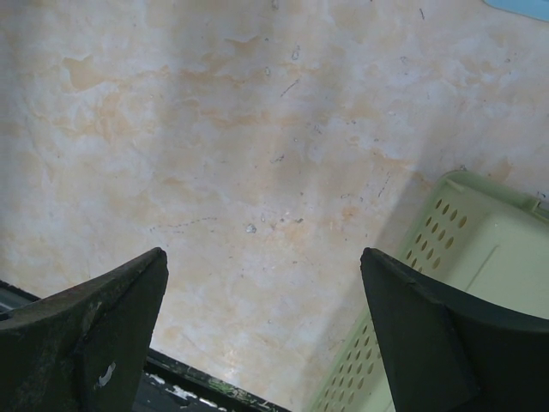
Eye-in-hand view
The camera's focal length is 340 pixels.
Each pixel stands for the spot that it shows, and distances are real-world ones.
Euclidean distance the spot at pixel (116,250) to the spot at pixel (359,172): 9.5 in.
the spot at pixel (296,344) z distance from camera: 12.2 in.
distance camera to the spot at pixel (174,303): 12.9 in.
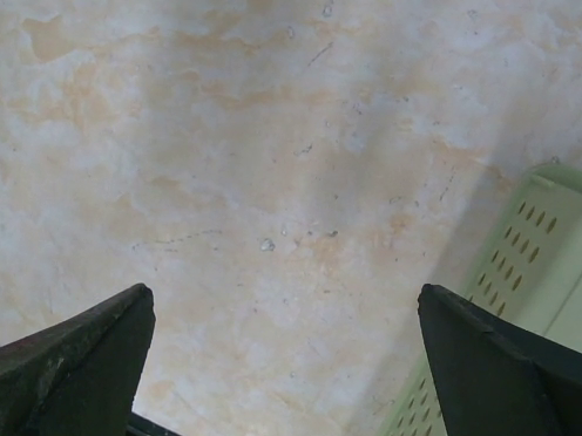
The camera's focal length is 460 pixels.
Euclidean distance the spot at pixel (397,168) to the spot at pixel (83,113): 8.3 in.
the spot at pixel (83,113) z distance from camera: 12.3 in.
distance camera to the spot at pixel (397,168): 10.6 in.
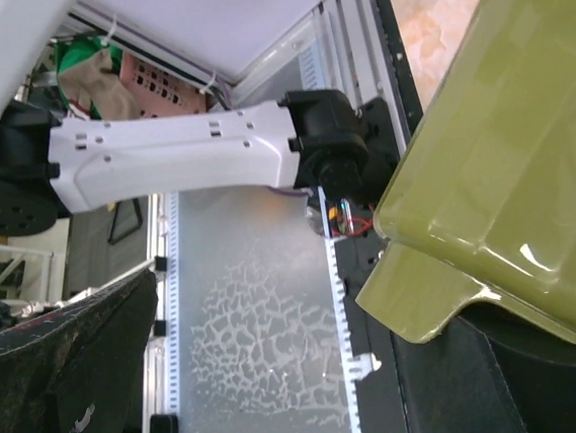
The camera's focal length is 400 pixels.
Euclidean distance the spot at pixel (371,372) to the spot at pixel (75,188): 12.9 in.
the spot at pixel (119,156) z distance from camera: 11.9 in.
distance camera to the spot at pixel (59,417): 3.1 in.
